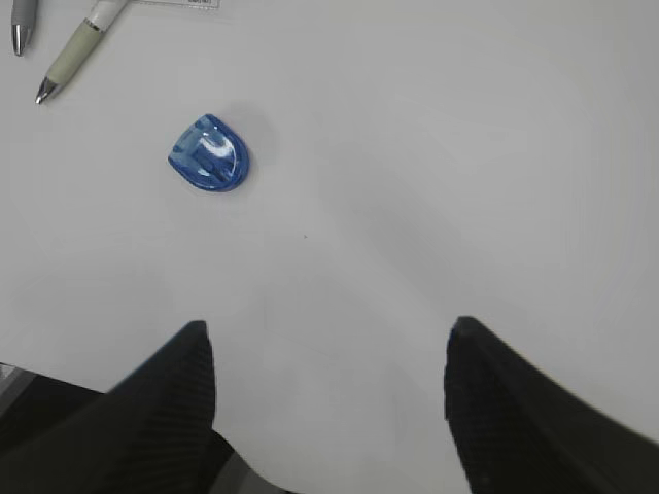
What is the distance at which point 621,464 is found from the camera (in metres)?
0.064

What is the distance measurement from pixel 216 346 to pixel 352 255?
0.096 meters

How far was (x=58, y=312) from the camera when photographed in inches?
11.90

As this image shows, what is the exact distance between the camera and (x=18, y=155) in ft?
0.980

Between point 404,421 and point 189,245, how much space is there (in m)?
0.161

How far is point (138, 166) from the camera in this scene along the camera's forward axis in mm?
295

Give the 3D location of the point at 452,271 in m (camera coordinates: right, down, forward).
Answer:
(0.069, 0.025, 0.288)

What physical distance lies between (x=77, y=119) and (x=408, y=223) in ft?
0.658

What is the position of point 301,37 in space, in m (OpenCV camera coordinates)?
(-0.017, -0.107, 0.287)

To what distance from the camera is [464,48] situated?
0.283 metres

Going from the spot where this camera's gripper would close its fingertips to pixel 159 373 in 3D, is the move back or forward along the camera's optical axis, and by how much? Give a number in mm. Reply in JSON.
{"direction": "back", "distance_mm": 29}

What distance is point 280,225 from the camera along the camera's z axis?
29.3 cm

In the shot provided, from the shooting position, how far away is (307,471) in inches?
11.72

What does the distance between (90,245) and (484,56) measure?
251 millimetres

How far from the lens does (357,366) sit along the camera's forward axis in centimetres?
29.3

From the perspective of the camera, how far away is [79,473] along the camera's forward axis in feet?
0.209

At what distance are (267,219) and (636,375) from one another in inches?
8.89

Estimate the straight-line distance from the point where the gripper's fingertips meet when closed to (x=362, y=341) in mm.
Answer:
177

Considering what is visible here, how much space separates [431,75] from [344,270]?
120mm

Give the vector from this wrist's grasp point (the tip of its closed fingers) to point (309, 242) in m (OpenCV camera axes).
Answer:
(-0.012, -0.017, 0.171)

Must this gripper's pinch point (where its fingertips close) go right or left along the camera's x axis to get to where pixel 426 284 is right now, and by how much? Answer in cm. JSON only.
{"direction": "right", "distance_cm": 5.6}

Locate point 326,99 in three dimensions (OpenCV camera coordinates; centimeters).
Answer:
(-0.3, -7.3, 28.8)
